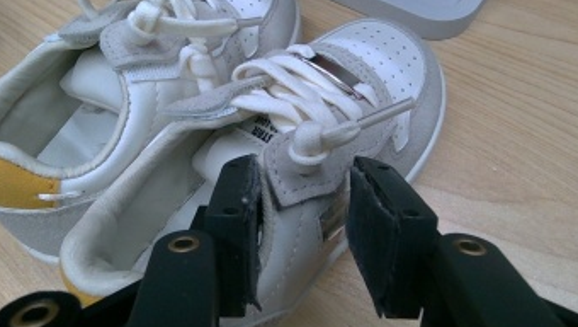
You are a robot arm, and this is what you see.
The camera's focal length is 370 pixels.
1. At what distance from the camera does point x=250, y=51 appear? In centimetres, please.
14.0 centimetres
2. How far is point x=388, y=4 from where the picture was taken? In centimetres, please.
19.5 centimetres
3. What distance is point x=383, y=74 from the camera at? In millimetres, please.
121 millimetres
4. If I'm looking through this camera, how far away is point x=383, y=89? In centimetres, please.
11.4 centimetres
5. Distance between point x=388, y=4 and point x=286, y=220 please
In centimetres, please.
15.5 centimetres
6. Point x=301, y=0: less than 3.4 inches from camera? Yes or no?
no
